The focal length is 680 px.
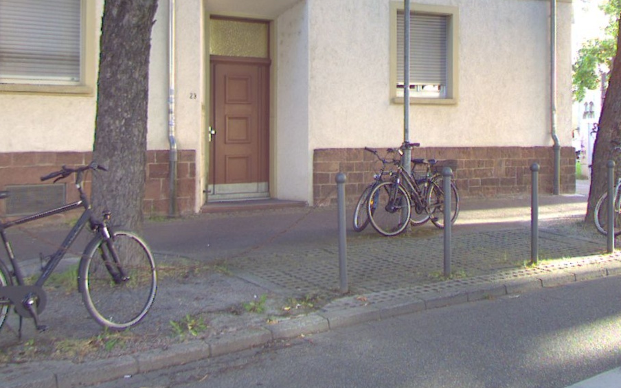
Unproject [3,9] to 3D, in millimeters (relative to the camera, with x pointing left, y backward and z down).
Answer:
(4102, -8839, -2368)

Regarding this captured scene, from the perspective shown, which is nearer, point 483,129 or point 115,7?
point 115,7

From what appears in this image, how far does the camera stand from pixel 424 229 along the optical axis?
30.1ft

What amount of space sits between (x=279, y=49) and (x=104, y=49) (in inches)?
227

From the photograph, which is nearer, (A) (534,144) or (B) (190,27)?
(B) (190,27)

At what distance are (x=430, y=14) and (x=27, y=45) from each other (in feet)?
23.4

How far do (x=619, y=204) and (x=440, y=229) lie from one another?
8.54 ft

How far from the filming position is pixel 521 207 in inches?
453

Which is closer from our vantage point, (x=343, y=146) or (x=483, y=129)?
(x=343, y=146)

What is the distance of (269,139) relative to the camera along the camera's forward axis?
11.8 m

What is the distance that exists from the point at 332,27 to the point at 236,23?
2.59 m

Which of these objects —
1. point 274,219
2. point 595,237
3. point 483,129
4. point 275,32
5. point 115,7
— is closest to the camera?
point 115,7

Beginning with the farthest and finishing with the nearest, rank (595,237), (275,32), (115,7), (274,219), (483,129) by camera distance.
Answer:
(483,129), (275,32), (274,219), (595,237), (115,7)

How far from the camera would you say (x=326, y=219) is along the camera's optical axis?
997 centimetres

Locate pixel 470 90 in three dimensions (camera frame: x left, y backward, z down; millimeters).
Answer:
(-3046, -12836, -1875)

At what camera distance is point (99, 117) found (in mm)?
6158

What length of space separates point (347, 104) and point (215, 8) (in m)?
2.74

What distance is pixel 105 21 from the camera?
6095 mm

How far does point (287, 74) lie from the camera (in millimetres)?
11561

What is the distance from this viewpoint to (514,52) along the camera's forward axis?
1311 centimetres

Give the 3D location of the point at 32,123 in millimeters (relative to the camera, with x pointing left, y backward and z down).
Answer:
(3731, -9057, -899)

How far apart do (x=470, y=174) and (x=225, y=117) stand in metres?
4.74

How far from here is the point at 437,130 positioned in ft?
41.3
